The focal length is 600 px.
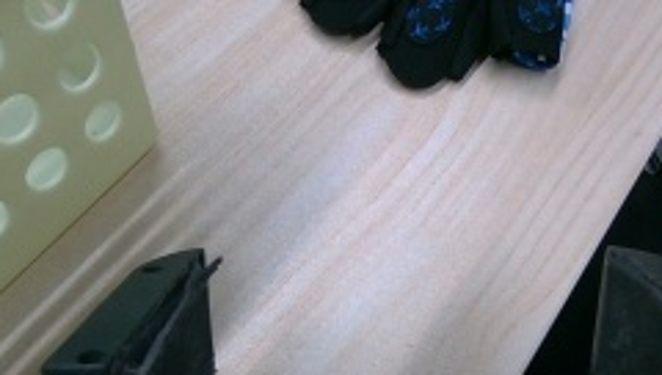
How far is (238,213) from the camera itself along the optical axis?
0.464ft

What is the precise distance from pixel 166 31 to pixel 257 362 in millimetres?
99

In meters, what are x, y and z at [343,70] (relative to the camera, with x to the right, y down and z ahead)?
(0.004, -0.032, 0.167)

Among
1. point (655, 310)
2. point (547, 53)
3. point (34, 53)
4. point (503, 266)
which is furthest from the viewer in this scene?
point (547, 53)

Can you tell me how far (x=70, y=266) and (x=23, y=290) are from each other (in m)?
0.011

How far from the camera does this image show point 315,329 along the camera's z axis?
0.413ft

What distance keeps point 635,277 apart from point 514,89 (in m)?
0.093

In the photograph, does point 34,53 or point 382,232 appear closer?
point 34,53

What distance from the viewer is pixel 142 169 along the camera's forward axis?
5.80 inches

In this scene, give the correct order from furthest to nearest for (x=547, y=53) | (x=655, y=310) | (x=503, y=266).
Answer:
1. (x=547, y=53)
2. (x=503, y=266)
3. (x=655, y=310)

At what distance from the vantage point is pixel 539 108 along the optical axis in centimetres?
16.1

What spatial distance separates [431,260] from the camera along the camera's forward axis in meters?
0.135

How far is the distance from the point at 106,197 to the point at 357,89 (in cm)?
6.9

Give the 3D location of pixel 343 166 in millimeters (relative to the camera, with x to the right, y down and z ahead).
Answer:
(3, -5, 149)

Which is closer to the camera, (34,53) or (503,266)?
(34,53)

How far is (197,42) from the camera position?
171 mm

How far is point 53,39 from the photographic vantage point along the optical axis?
0.105 m

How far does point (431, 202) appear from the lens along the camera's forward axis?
14.4cm

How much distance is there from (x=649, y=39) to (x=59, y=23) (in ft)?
0.518

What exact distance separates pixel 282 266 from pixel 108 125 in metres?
0.047

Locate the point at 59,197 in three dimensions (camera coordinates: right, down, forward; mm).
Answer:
(-56, 2, 127)

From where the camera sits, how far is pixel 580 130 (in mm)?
157

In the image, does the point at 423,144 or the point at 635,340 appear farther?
the point at 423,144
